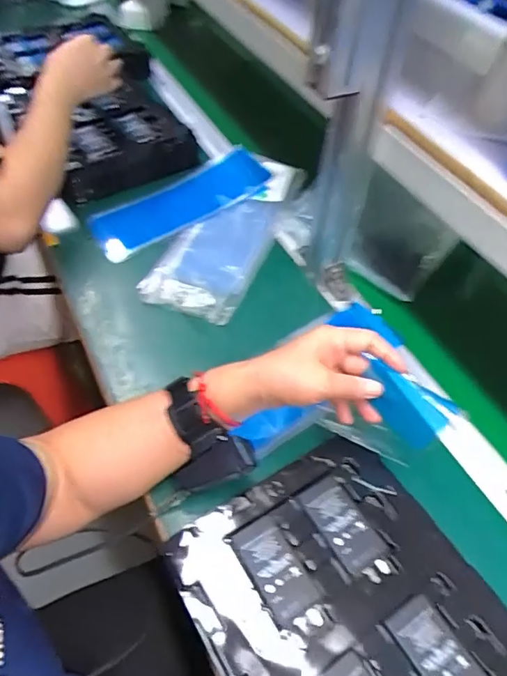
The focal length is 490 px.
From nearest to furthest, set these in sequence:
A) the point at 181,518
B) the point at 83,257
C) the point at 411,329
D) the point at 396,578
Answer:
the point at 396,578
the point at 181,518
the point at 411,329
the point at 83,257

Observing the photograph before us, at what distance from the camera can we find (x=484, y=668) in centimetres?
37.6

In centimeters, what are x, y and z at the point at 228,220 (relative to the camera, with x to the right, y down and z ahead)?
(-3.5, -16.7, 69.4)

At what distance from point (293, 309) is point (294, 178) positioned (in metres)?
0.221

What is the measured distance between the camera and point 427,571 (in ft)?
1.380

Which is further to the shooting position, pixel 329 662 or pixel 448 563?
pixel 448 563

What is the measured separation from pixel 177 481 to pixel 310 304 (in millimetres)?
300

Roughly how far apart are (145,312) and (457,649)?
52.8 centimetres

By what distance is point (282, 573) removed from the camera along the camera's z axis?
16.34 inches

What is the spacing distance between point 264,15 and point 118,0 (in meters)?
0.651

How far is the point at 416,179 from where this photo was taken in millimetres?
481

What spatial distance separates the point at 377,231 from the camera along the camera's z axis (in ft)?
2.439

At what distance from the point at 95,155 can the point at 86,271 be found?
180 millimetres

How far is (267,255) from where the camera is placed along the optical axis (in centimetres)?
65.6

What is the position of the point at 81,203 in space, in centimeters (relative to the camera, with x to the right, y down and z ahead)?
(-24.4, -19.0, 68.9)

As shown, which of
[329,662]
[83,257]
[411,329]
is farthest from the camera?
[83,257]

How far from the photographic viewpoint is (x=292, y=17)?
67.7 centimetres

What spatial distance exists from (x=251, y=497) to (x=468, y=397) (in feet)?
0.947

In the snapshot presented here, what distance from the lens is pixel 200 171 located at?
73.2 centimetres

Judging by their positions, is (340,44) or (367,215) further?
(367,215)

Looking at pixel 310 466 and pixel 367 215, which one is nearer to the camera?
pixel 310 466

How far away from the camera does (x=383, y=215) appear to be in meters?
0.715

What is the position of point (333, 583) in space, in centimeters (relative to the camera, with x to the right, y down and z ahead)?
(6.8, 20.8, 41.4)
